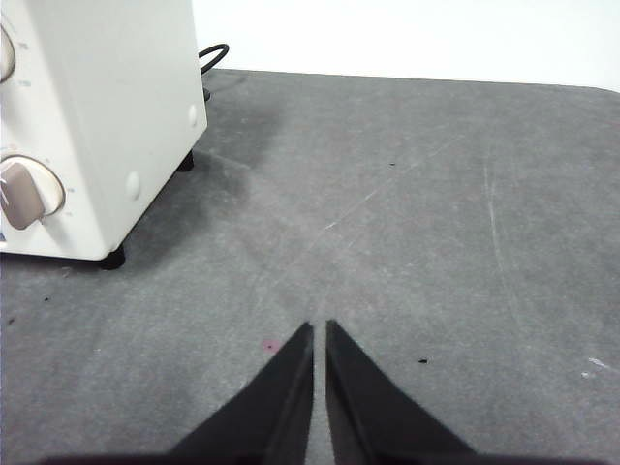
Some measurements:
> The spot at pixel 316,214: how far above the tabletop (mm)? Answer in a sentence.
It's 0 millimeters up.
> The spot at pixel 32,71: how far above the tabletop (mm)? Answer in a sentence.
Its height is 143 millimeters.
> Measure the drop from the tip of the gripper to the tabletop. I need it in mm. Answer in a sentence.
The drop is 110 millimeters.
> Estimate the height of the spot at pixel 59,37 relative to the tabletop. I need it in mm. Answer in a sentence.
Its height is 155 millimeters.
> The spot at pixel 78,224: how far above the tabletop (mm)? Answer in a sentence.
It's 55 millimeters up.
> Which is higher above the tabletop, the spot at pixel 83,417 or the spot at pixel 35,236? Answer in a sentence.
The spot at pixel 35,236 is higher.
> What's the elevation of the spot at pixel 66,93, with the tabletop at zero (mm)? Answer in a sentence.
Its height is 131 millimeters.
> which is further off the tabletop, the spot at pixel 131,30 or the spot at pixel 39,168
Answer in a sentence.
It's the spot at pixel 131,30.
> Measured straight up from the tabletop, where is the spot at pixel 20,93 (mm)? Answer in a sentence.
Its height is 132 millimeters.
